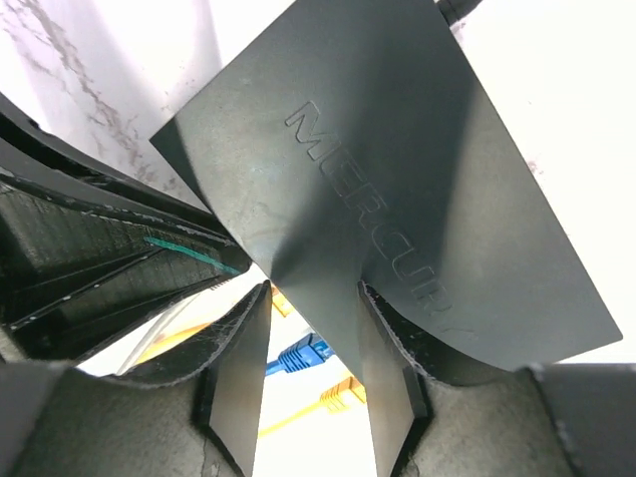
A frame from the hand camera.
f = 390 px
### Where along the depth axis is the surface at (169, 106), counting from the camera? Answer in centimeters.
15.8 cm

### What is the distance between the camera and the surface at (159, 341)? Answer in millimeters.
220 mm

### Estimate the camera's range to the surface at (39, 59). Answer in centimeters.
15.8 cm

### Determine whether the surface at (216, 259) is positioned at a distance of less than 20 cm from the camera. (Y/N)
Y

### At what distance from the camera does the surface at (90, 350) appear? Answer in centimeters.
12.7 cm

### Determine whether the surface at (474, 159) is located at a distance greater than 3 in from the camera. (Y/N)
Y

